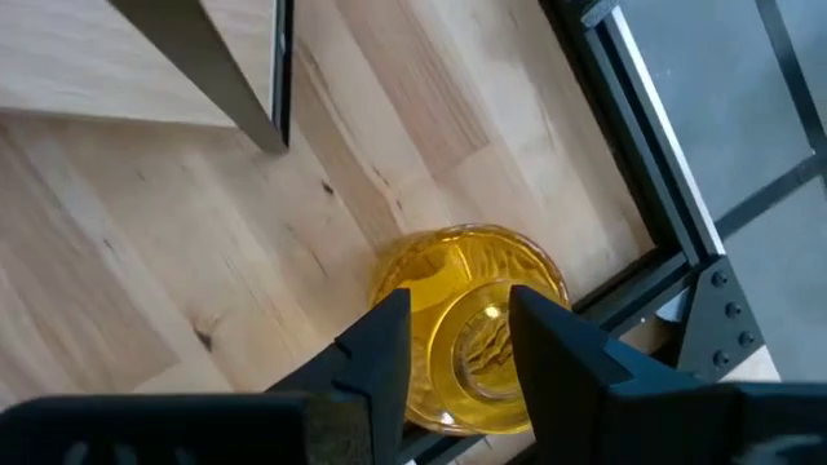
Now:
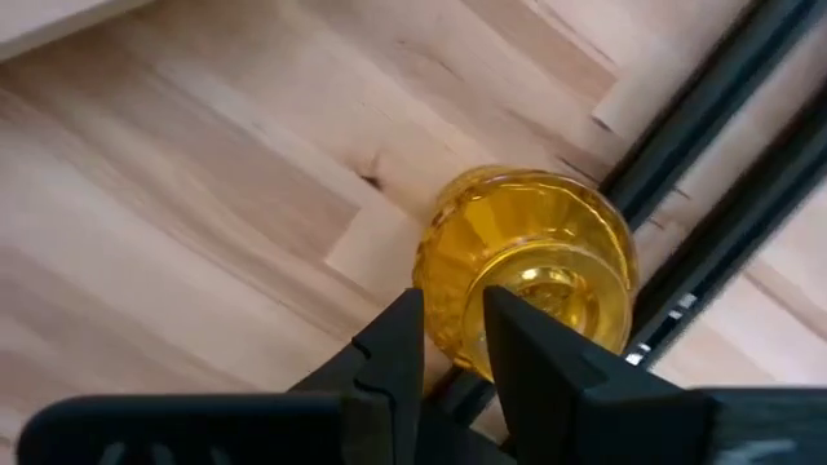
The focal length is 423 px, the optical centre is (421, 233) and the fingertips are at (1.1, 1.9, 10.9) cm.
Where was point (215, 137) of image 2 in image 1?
[55, 240]
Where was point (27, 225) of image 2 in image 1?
out of view
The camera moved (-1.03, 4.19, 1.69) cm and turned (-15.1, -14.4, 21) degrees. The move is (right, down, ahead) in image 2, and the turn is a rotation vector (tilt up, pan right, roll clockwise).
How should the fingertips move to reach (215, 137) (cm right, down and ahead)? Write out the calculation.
In image 1: (55, 240)
Lens distortion: small
Corrected for the turn = (55, 240) rotated by (15.1, 14.4, -21) degrees = (214, 231)
Disparity in y = 231 - 137 = 94 px
Pixels from centre = 231 - 233 = -2 px
Depth = (focal length × move down - pixels from centre × move ahead) / disparity = (423 × 4.19 - (-2) × 1.69) / 94 = (1772.37 - (-3.38)) / 94 = 1775.75 / 94 = 18.9 cm
Right of the camera = (x - centre x) × depth / focal length = (215 - 421) × 18.9 / 423 = -9.2 cm
Down from the camera = (y - centre y) × depth / focal length = (137 - 233) × 18.9 / 423 = -4.3 cm
From the fingertips = (right, down, depth) - fingertips = (-9.2, -4.3, 18.9) - (1.1, 1.9, 10.9) = (-10.3, -6.2, 8.0) cm
Between the fingers? no
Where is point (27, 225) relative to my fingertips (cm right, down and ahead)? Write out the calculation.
In image 1: out of view, so can't triangulate
Estimated depth ≈ 19.3 cm
Right of the camera ≈ -18.2 cm
Down from the camera ≈ -0.4 cm
From the fingertips = (right, down, depth) - fingertips = (-18.2, -0.4, 19.3) - (1.1, 1.9, 10.9) = (-19.3, -2.3, 8.4) cm
Between the fingers? no
